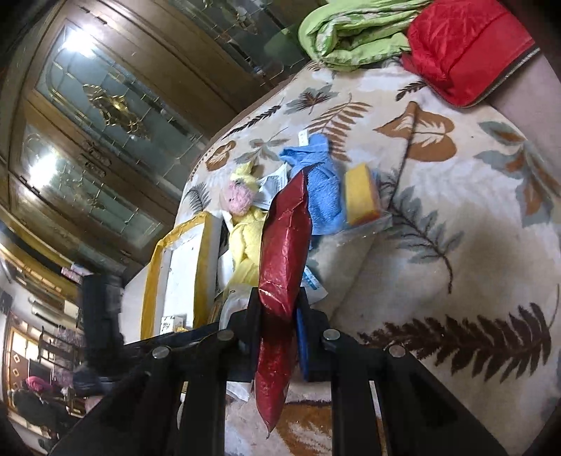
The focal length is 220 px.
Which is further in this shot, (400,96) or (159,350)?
(400,96)

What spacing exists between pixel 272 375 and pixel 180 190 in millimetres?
1463

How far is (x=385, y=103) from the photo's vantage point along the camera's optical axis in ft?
0.925

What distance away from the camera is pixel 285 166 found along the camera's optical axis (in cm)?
31.0

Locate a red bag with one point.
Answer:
(462, 46)

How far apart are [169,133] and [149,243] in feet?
3.468

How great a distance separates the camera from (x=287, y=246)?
9.9 cm

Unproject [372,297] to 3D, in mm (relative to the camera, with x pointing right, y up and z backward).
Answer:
(86, -54, -179)

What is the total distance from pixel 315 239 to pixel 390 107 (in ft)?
0.849

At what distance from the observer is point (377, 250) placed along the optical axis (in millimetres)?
198

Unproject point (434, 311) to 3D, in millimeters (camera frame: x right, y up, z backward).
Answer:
(129, -61, -137)

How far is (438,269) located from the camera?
0.492 feet

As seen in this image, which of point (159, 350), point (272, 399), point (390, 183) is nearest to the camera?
point (159, 350)

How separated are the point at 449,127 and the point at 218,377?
0.343 metres

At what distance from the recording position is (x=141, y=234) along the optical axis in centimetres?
159.3

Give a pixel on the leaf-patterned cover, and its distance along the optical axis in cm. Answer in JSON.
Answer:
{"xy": [455, 228], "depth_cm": 15.2}

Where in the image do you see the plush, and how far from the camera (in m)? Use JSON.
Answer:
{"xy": [245, 224], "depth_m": 0.277}

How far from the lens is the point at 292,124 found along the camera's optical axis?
0.418 m

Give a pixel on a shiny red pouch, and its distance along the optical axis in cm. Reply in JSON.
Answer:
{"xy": [284, 253], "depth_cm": 9.9}

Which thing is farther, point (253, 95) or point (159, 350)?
point (253, 95)

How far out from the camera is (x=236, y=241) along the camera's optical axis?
0.273 m
